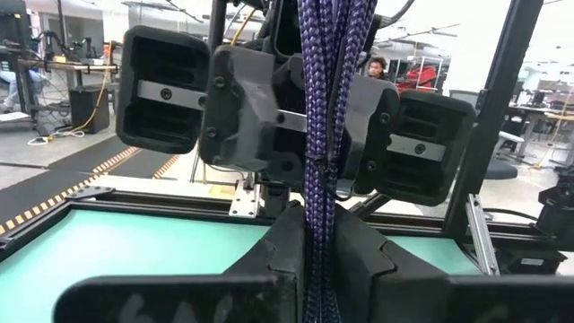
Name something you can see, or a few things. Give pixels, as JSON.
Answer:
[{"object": "cable", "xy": [322, 135]}]

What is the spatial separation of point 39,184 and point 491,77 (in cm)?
280.5

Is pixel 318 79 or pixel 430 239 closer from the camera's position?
pixel 318 79

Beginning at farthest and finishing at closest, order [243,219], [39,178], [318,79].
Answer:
[39,178] → [243,219] → [318,79]

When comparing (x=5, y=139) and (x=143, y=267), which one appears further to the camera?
(x=5, y=139)

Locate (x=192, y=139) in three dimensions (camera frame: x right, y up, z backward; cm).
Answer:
(-5.7, 1.5, -17.1)

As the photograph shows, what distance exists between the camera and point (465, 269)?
1.557 ft

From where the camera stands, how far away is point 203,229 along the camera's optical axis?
50.1 cm

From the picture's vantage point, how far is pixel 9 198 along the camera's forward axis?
76.13 inches

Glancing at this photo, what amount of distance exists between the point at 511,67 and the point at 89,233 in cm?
71.4

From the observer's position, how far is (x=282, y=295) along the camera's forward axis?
0.039m

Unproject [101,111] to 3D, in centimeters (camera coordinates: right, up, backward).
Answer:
(-233.3, 65.5, -358.1)

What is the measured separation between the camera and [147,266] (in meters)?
0.398

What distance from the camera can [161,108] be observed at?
0.168 meters

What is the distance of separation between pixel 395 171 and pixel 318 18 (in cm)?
12.1

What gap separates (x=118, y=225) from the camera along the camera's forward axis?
480 mm

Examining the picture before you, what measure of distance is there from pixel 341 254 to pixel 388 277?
0.027 m

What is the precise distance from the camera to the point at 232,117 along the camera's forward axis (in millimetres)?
146
